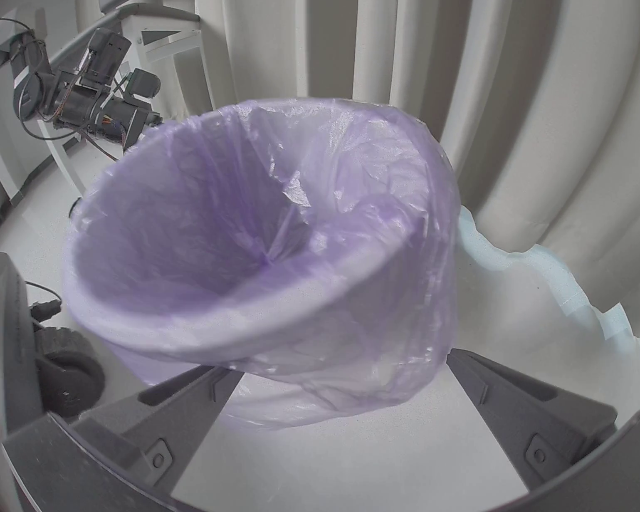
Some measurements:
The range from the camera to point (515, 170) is 23.3 centimeters.
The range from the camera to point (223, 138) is 18.6 centimeters.
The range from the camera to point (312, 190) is 21.1 centimeters.
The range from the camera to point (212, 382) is 6.8 centimeters.
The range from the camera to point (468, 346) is 25.7 centimeters.
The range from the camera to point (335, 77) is 28.1 centimeters.
